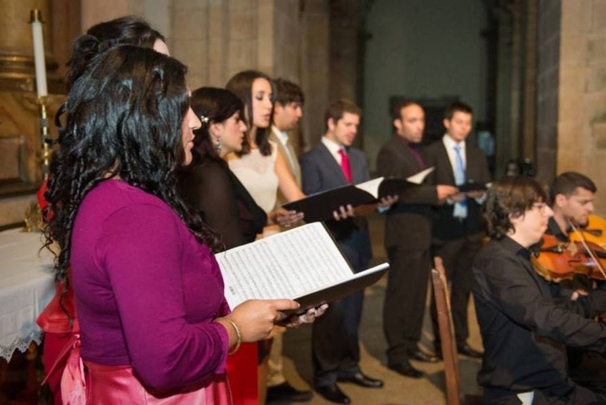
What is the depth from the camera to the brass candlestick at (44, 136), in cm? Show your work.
Opposite edges: (41, 95), (46, 178)
Real size across the view ≈ 36.2 cm
Size in the image = √((46 - 41)² + (178 - 95)²) = 83 px
Focal length ≈ 720 px
Depth = focal length · real size / size in the image = 720 · 36.2 / 83 = 314.0 cm
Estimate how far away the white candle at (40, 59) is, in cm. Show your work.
Opposite edges: (35, 8), (42, 97)
Real size across the view ≈ 37.3 cm
Size in the image = √((42 - 35)² + (97 - 8)²) = 89 px
Depth = focal length · real size / size in the image = 720 · 37.3 / 89 = 301.8 cm
